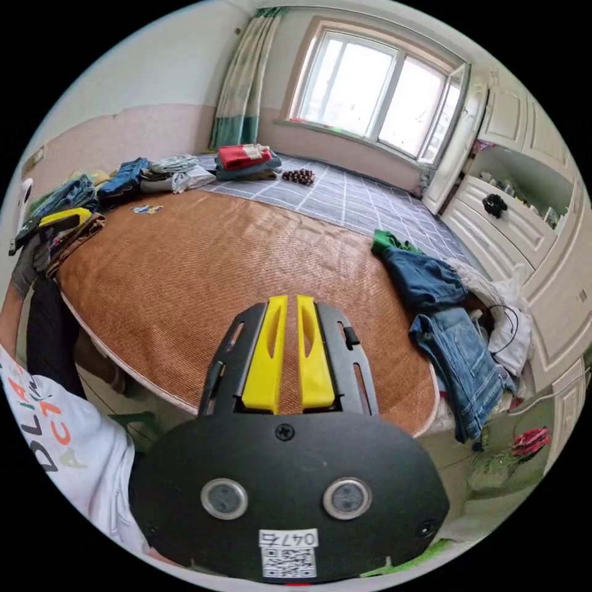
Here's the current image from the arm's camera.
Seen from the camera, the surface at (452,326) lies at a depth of 40.6 centimeters.
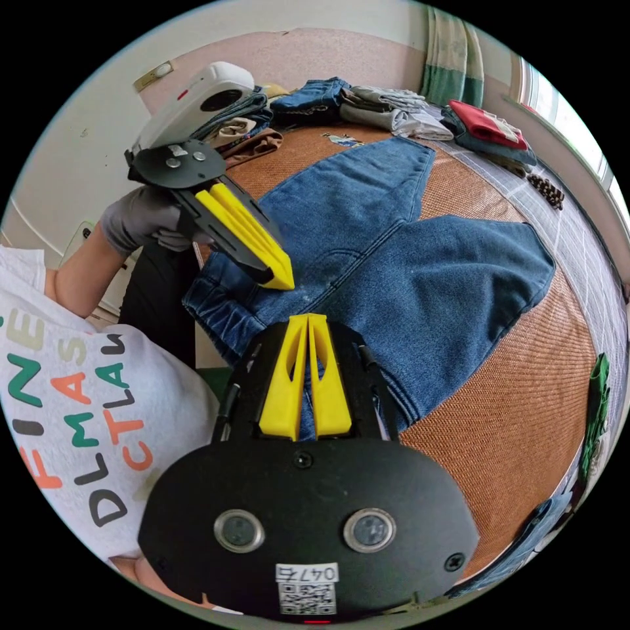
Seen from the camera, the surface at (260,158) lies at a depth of 36.5 centimeters.
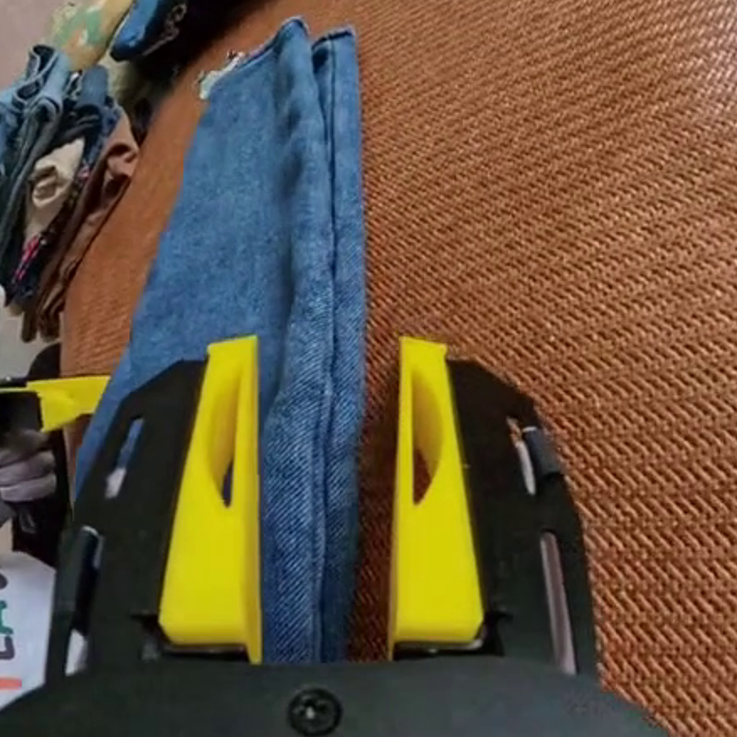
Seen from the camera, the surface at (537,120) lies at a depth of 20.5 centimeters.
